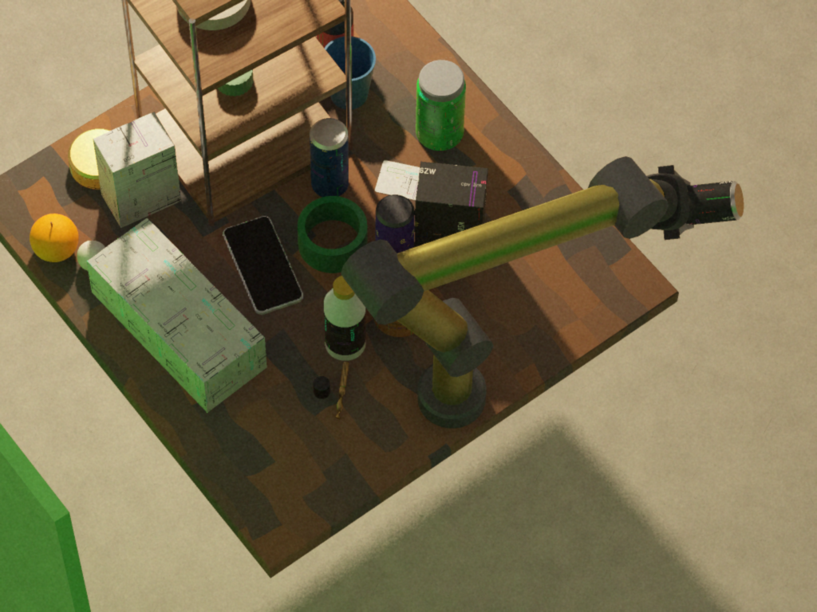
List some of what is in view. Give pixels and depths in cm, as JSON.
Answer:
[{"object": "can", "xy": [396, 222], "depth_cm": 382.3}, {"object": "box", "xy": [177, 315], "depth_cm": 380.3}]

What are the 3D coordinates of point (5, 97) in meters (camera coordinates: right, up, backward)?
(-0.725, 0.375, -5.102)

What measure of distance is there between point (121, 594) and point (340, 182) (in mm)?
993

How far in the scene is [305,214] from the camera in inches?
154.64

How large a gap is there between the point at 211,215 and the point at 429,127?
13.00 inches

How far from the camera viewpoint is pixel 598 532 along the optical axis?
4.69 metres

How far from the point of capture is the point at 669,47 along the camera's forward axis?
16.969 feet

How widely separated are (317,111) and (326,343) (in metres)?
0.38

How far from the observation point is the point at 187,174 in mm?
3998

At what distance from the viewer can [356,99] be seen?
404.6cm

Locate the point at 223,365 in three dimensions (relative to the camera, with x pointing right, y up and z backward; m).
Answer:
(-0.245, -0.079, -3.766)

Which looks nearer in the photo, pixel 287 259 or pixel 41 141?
pixel 287 259

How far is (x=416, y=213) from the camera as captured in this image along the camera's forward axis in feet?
12.59

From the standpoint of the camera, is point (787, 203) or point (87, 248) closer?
point (87, 248)

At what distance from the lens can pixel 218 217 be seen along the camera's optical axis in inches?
156.36

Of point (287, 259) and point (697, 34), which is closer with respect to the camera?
point (287, 259)

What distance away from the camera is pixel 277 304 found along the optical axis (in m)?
3.90

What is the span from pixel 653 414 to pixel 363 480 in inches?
44.29
